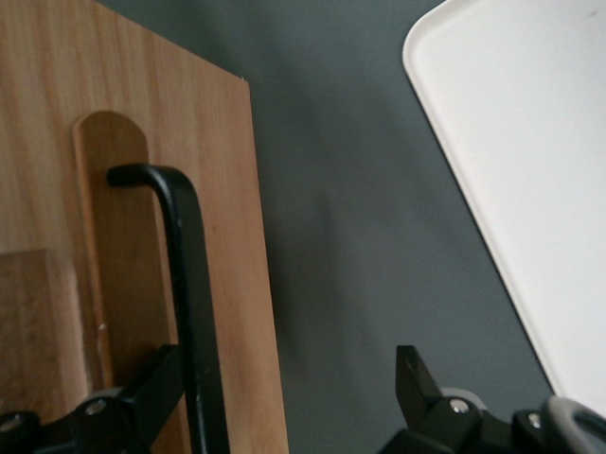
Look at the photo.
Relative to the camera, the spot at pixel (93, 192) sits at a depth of 13.1 centimeters.
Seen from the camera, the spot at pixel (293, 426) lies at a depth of 43.2 centimeters.
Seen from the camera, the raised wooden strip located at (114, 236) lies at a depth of 13.6 centimeters.
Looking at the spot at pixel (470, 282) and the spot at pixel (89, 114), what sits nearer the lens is the spot at pixel (89, 114).
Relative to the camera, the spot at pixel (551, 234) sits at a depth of 30.4 centimeters.
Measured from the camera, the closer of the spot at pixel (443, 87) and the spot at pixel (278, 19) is the spot at pixel (443, 87).
